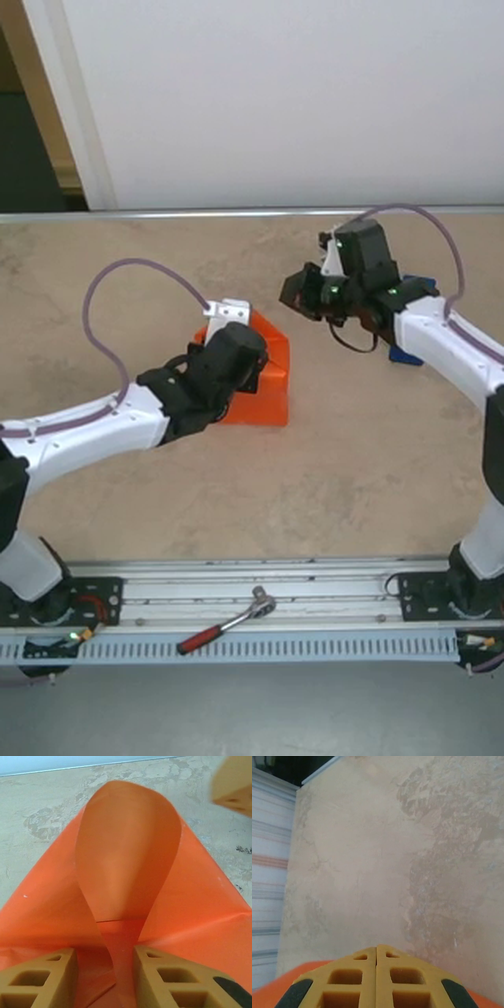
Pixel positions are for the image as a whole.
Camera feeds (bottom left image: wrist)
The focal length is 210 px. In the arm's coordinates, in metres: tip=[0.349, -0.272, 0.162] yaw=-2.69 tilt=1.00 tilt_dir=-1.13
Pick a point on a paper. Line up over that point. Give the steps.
Paper: pixel (40, 908)
Where the gripper would land: (103, 955)
Error right in the picture: about -0.026 m
Error up in the picture: about 0.014 m
Picture right, in the arm's axes = (cos(yaw), sin(yaw)) = (cos(-2.69), sin(-2.69)) = (-0.900, -0.436)
Picture up, in the arm's axes = (-sin(yaw), cos(yaw)) = (0.436, -0.900)
Move = error right * picture right + error up * picture up = -0.026 * (-0.900, -0.436) + 0.014 * (0.436, -0.900) = (0.030, -0.001) m
Goal = tip + move = (0.349, -0.272) + (0.030, -0.001) = (0.379, -0.273) m
Length of the move = sqrt(0.030^2 + (-0.001)^2) = 0.030 m
Already lined up (within 0.02 m)? 0.030 >= 0.02, so no
